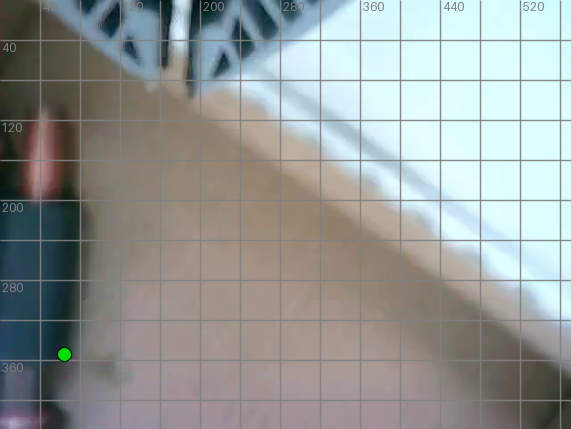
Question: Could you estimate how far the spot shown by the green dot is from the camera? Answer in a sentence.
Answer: The depth at the spot shown by the green dot is 0.202 metres.

